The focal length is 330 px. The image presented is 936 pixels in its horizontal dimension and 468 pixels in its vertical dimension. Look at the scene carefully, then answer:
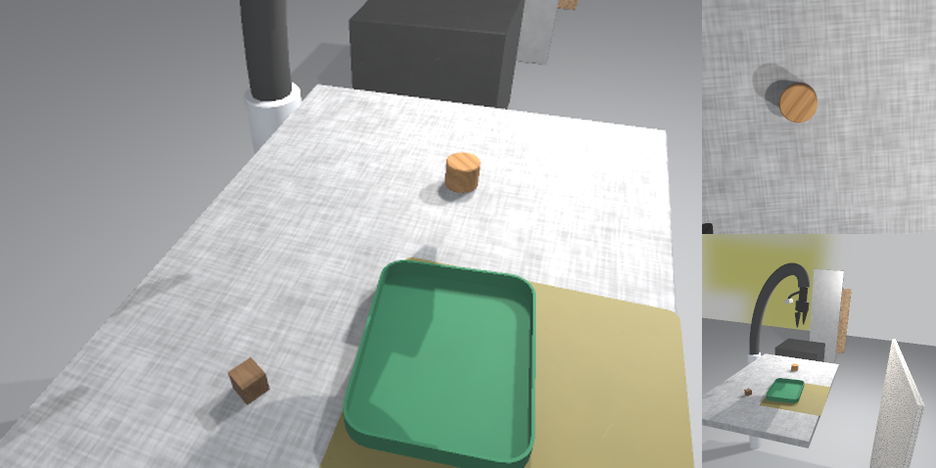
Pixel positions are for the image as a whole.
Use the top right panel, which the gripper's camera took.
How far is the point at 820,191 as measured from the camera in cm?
41.7

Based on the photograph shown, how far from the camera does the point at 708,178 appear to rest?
412 millimetres

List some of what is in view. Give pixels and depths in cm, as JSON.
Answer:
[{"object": "cylinder", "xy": [798, 102], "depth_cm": 35.9}]

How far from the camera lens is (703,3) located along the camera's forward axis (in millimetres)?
371

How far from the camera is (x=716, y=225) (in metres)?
0.424

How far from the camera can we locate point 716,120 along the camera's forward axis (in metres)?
0.397

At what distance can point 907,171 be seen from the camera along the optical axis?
41.3 centimetres
